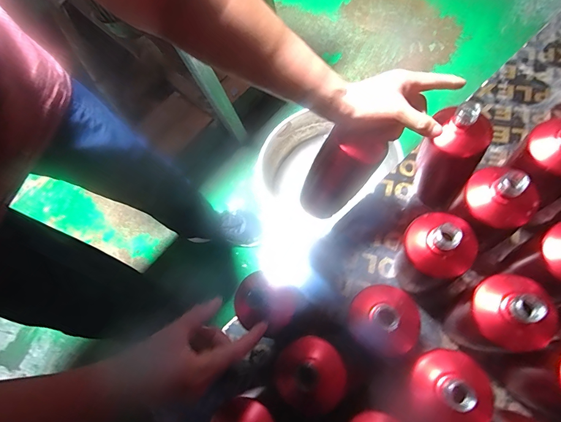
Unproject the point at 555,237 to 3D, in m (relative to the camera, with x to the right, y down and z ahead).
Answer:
(0.315, 0.030, 0.391)

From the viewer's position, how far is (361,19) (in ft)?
3.94

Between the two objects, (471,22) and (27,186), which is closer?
(471,22)

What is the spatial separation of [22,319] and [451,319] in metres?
0.64

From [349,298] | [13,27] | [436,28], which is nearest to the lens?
[13,27]

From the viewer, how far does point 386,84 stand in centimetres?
39.3

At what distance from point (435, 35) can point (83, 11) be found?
1.33 metres

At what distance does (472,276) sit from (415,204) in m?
0.15

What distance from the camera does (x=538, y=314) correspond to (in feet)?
1.05

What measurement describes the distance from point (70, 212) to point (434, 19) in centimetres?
137.5

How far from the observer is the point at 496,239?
0.48 meters

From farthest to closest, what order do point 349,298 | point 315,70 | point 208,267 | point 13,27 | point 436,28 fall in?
1. point 436,28
2. point 208,267
3. point 349,298
4. point 13,27
5. point 315,70

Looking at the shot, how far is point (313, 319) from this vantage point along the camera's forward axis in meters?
0.56

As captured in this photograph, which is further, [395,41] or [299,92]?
[395,41]

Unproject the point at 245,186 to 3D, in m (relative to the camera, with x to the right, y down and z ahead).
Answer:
(-0.109, -0.077, 1.055)

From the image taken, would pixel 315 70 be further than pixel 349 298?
No

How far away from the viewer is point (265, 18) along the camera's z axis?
337 millimetres

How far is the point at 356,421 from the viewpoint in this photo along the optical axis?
366 mm

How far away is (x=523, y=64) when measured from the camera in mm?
655

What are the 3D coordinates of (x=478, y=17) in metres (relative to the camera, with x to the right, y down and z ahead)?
(0.629, -0.616, 1.086)

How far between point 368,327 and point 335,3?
126.5cm

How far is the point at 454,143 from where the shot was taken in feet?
1.45

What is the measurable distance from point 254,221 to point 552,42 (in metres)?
0.76
